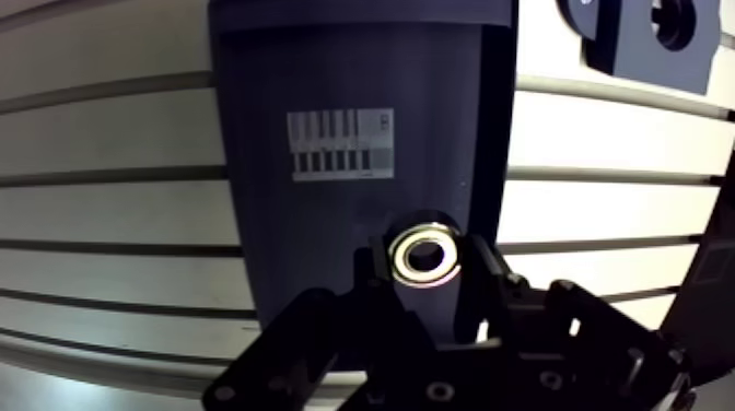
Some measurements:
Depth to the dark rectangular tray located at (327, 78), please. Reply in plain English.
Close to 185 millimeters.
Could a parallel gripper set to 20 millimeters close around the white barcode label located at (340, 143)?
no
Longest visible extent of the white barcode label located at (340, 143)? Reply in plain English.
Looks like 51 millimeters.
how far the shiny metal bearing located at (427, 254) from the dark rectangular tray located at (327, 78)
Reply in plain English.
Roughly 91 millimeters in a straight line.
